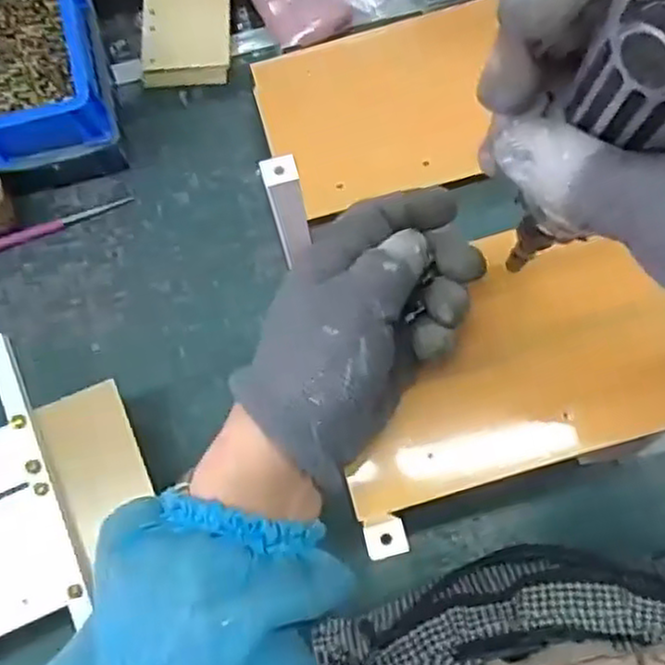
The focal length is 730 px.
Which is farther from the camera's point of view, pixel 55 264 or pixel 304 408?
pixel 55 264

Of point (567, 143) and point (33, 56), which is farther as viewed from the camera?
point (33, 56)

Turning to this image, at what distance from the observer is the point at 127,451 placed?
19.09 inches

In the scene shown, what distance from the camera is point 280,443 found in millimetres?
283

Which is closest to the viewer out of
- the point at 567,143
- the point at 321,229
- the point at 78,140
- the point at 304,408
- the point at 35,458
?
the point at 567,143

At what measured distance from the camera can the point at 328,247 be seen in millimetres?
318

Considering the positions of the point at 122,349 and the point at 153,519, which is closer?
the point at 153,519

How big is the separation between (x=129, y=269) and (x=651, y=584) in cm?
42.1

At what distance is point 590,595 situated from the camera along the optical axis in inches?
15.15

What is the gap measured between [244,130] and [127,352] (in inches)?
7.75

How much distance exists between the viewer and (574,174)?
19.7 cm

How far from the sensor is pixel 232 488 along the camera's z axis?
0.283 metres

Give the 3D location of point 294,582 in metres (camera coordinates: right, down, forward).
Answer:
(-0.014, 0.093, 0.278)

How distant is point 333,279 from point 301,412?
0.056 m

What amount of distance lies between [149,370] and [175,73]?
0.795 feet

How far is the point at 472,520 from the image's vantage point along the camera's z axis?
50.4 centimetres

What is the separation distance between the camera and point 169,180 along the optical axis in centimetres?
58.4

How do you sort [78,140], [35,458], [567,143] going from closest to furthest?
[567,143]
[35,458]
[78,140]

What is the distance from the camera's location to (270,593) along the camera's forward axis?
0.880ft

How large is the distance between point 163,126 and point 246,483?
396 mm

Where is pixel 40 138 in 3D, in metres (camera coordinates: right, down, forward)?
(-0.205, -0.137, 0.530)

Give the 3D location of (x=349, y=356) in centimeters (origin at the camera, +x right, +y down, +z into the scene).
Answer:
(0.7, 0.9, 28.3)

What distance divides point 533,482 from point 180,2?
18.47 inches
